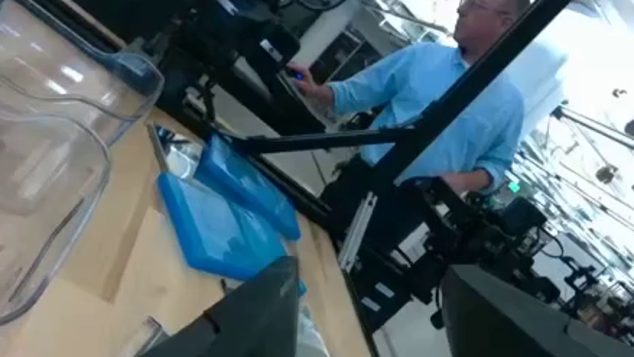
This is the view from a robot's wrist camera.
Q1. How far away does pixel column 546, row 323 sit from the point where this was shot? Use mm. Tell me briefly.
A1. The camera sees pixel column 546, row 323 at a depth of 71 millimetres.

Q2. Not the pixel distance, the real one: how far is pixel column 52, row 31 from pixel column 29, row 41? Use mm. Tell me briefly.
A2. Pixel column 52, row 31 and pixel column 29, row 41 sit about 47 millimetres from each other.

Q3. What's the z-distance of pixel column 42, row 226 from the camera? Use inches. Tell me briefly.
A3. Pixel column 42, row 226 lies at roughly 11.4 inches from the camera.

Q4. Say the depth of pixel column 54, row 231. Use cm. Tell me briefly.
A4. The range from the camera to pixel column 54, row 231 is 29.2 centimetres.

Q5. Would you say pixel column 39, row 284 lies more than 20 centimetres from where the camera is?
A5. Yes.

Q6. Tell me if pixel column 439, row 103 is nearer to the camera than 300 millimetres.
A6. No.

